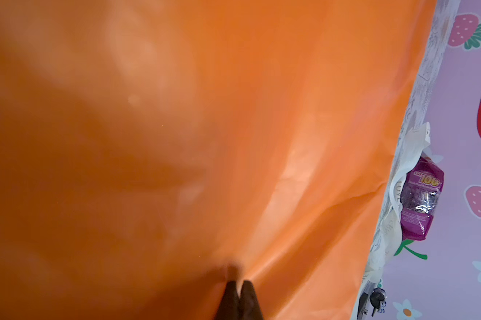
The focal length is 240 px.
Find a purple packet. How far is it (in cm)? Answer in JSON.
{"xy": [421, 192], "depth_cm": 50.0}
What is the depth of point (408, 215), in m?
0.52
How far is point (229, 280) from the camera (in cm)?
9.8
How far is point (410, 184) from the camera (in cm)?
51.1
